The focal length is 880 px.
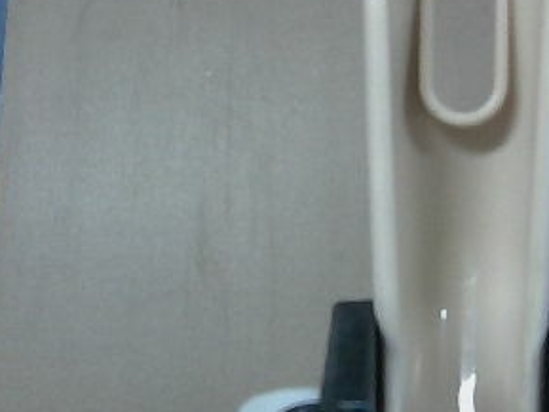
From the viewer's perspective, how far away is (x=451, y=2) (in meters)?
0.274

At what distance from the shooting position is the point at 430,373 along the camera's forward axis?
0.165 m

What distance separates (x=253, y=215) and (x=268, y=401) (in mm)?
153

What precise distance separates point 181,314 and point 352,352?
145 millimetres

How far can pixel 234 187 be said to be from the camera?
0.277 meters

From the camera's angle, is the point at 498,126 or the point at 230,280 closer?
the point at 498,126

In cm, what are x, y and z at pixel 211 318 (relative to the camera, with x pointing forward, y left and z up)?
(26.9, 1.8, -3.3)

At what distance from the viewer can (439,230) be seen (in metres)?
0.163

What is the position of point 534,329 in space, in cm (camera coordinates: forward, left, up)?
(14.3, -4.3, -2.1)

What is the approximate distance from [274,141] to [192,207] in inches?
1.28

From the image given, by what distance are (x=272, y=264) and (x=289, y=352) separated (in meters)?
0.026

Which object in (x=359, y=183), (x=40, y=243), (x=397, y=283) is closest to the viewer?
(x=397, y=283)

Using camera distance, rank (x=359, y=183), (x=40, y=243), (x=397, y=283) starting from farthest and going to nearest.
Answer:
(x=40, y=243), (x=359, y=183), (x=397, y=283)

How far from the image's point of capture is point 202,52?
29.0 cm

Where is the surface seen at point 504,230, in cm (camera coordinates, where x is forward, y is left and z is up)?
(16.0, -4.2, -0.5)

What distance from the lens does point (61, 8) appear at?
30.5cm

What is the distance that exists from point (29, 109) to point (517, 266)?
19.3 cm

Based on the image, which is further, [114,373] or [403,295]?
[114,373]

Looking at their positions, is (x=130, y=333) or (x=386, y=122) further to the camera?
(x=130, y=333)

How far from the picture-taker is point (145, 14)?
29.7 centimetres

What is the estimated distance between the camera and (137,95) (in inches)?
11.49

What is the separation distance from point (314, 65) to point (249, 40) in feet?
0.077

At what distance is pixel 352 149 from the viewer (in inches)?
10.63
